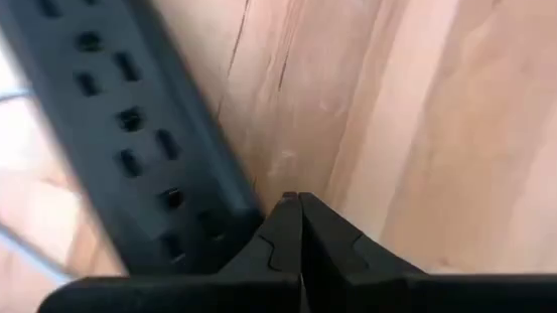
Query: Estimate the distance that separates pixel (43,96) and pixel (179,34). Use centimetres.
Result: ~5.6 cm
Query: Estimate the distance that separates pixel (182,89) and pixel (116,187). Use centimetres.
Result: ~3.8 cm
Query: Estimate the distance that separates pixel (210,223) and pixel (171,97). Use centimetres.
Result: ~4.3 cm
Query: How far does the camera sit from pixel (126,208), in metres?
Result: The camera is 0.103 m from pixel (126,208).
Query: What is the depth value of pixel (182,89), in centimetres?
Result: I'd estimate 10.7 cm.
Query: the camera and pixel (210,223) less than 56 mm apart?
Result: no
